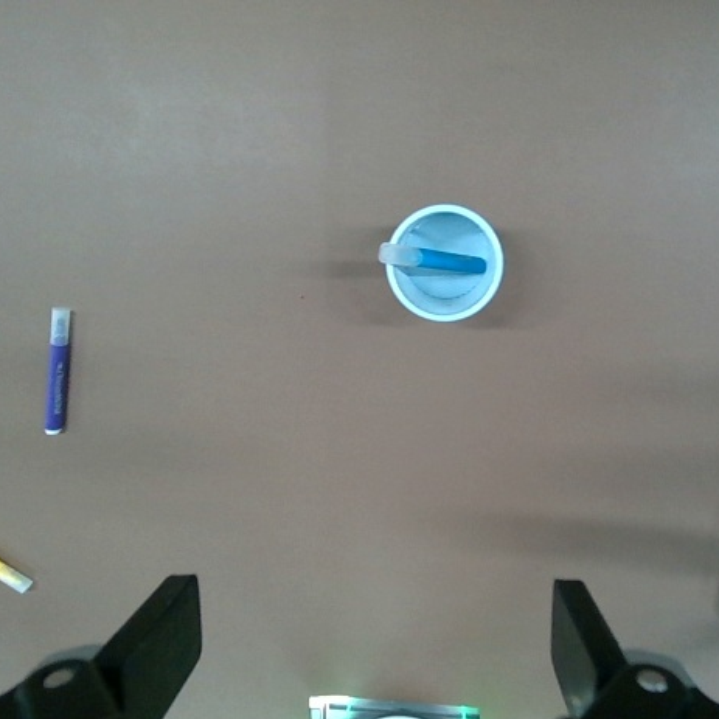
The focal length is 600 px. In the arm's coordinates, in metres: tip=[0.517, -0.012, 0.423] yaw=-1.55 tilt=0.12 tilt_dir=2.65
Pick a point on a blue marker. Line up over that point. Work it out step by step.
Blue marker: pixel (441, 261)
Where the gripper would land: (432, 338)
Gap right in the picture ≈ 0.011 m
Gap up in the picture ≈ 0.076 m
Picture right, in the arm's axes = (cos(yaw), sin(yaw)) = (cos(-1.55), sin(-1.55)) = (0.021, -1.000)
Picture up, in the arm's axes = (-sin(yaw), cos(yaw)) = (1.000, 0.021)
Move = gap right × picture right + gap up × picture up = 0.011 × (0.021, -1.000) + 0.076 × (1.000, 0.021) = (0.076, -0.009) m
New position = tip + move = (0.517, -0.012) + (0.076, -0.009) = (0.593, -0.021) m
Length of the move = √(0.076² + (-0.009)²) = 0.077 m
Lined up before moving (within 0.02 m)? 0.077 ≥ 0.02, so no
